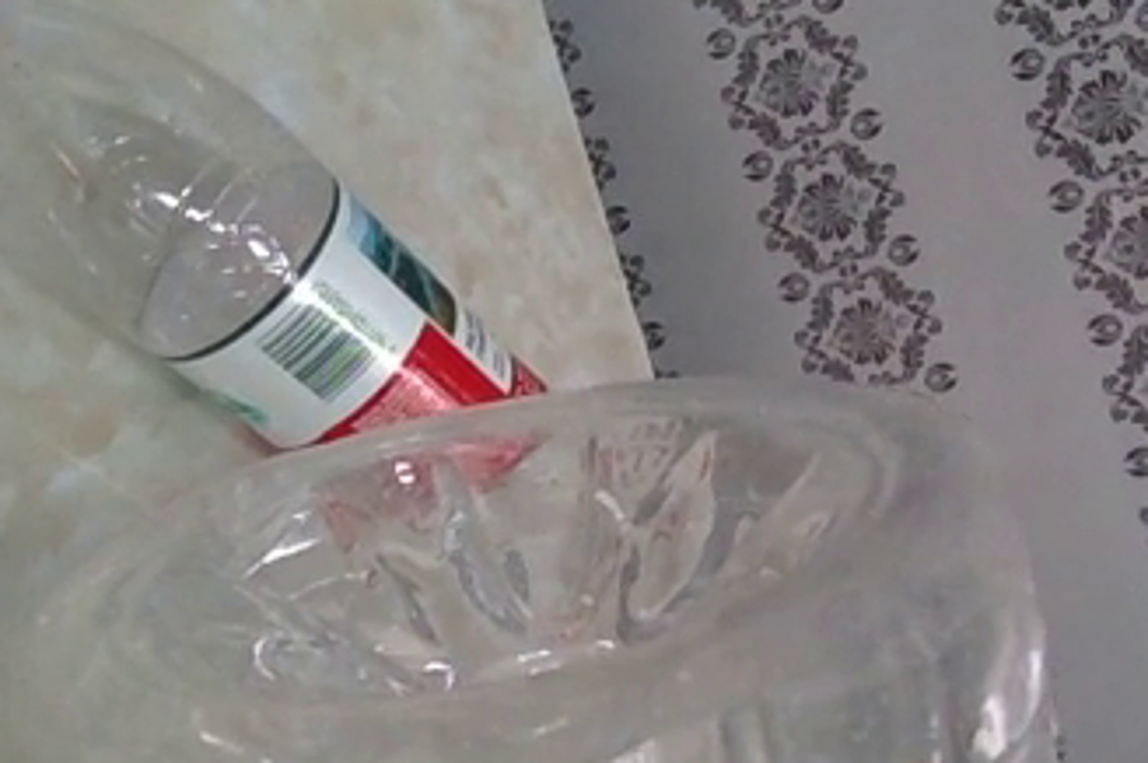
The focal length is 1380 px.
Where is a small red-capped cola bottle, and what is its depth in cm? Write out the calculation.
Location: (173, 211)
Opposite edges: (89, 321), (243, 95)
Span in the image = sqrt((243 - 89)^2 + (321 - 95)^2) = 273 px
Actual span: about 6.7 cm
Distance from the camera = focal length * actual span / span in the image = 1380 * 6.7 / 273 = 33.9 cm
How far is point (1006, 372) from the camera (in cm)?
61.8
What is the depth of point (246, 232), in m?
0.325
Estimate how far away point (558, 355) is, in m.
0.531
